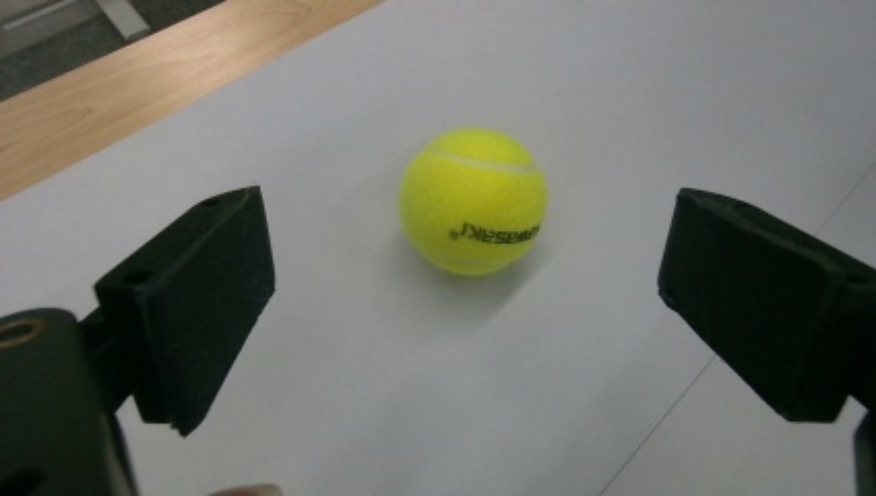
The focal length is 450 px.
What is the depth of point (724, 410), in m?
0.20
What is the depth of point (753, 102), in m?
0.29
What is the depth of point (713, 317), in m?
0.08
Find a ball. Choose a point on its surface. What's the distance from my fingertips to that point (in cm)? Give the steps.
Where the fingertips would meet: at (457, 228), depth: about 10.8 cm
Ball: at (472, 201), depth: about 17.7 cm
Forward = object depth - fingertip depth = 17.7 - 10.8 = 6.9 cm
Right of the fingertips: about 0.9 cm
Down from the fingertips: about -1.4 cm
Distance = sqrt(forward^2 + right^2 + down^2) = sqrt(6.9^2 + 0.9^2 + (-1.4)^2) = 7.1 cm
